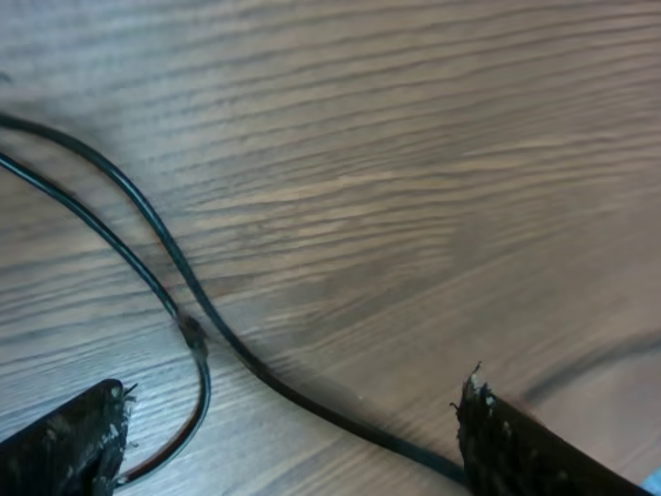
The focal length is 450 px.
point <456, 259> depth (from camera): 308 mm
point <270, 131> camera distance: 220 mm
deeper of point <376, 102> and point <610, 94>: Point <610, 94>
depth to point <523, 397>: 388 mm
